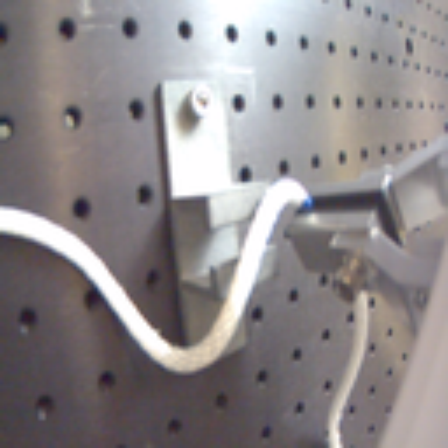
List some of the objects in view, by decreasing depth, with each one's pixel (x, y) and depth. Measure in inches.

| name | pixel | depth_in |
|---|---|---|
| silver screw | [201, 99] | 5.6 |
| metal bracket | [208, 208] | 4.8 |

